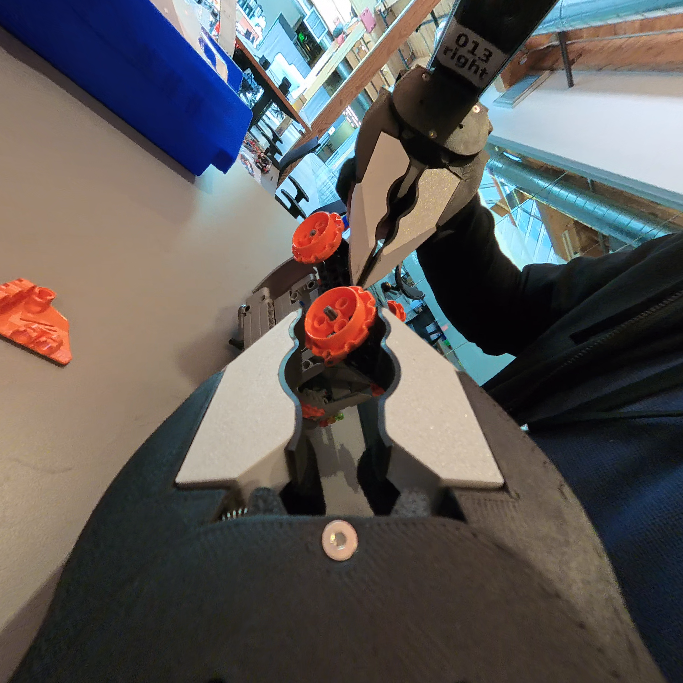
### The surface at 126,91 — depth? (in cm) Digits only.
27.9

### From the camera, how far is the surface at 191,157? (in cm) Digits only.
33.3

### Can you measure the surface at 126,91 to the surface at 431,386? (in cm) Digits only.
39.9

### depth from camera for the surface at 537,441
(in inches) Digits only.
10.0

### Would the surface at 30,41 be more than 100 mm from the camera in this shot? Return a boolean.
True

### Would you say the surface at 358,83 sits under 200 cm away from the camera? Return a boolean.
False

